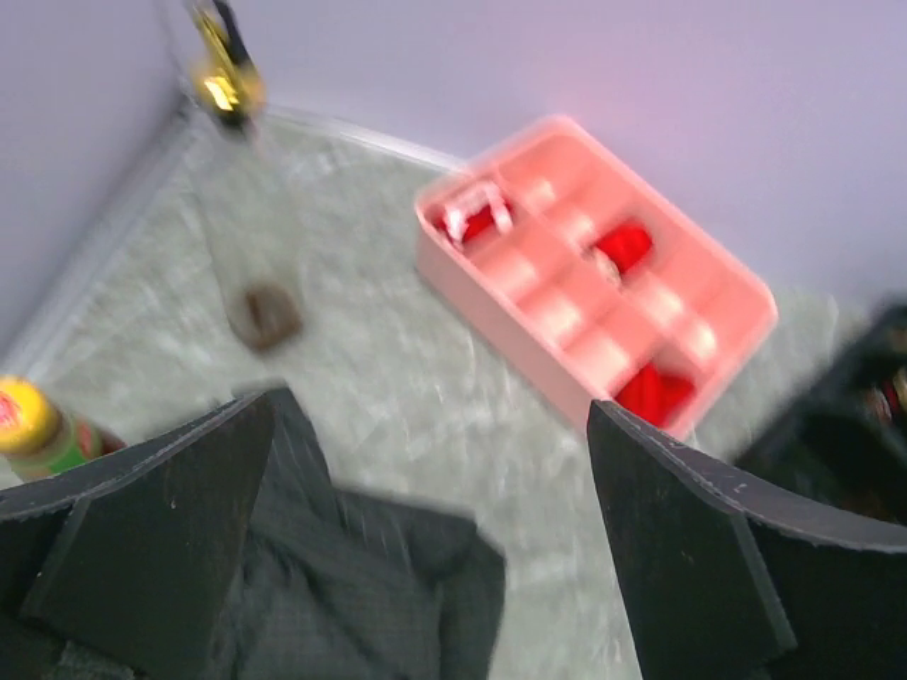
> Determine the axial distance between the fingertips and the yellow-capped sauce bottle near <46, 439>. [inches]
approx. 2.0 inches
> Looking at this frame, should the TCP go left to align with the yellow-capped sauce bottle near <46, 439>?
yes
